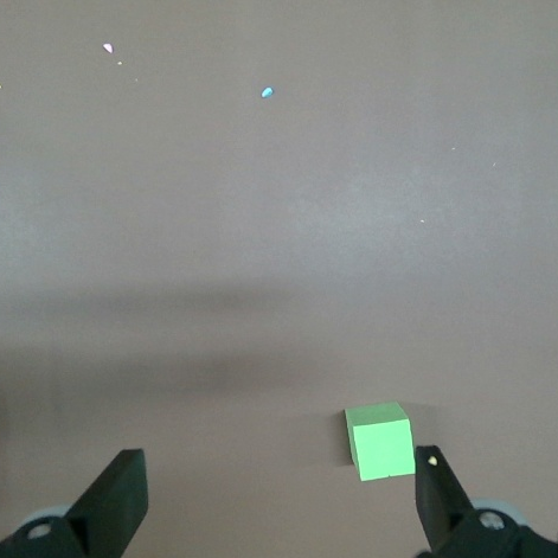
Q1. The green cube: how wide, in m?
A1. 0.063 m

Q2. Please report the distance between the lens and the green cube. Answer in m.
A2. 0.473 m

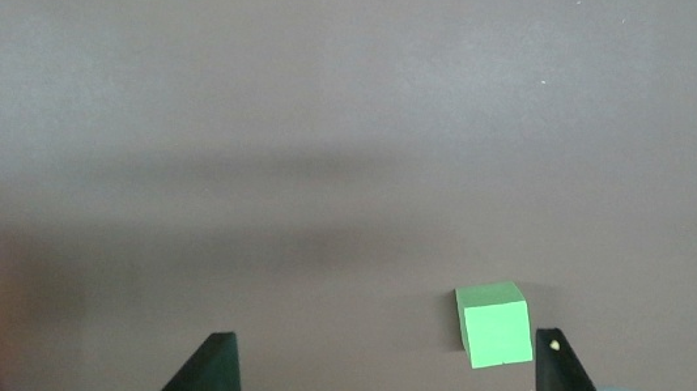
Q3. Please report the distance between the lens and the green cube. Answer in m.
A3. 0.473 m

